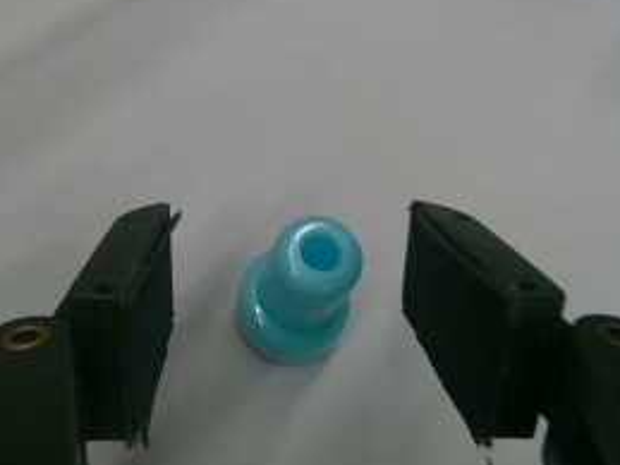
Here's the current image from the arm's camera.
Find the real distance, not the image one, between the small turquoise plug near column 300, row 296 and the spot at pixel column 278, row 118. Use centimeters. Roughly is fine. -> Close to 8 centimeters.
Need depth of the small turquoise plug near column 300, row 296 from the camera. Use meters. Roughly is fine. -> 0.10 meters or so.
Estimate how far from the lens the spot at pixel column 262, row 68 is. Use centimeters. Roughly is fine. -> The camera is 17 centimeters from the spot at pixel column 262, row 68.
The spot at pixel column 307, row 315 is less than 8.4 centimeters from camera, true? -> No
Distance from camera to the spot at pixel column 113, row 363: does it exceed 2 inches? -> Yes
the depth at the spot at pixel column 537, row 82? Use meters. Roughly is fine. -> Estimated at 0.19 meters.
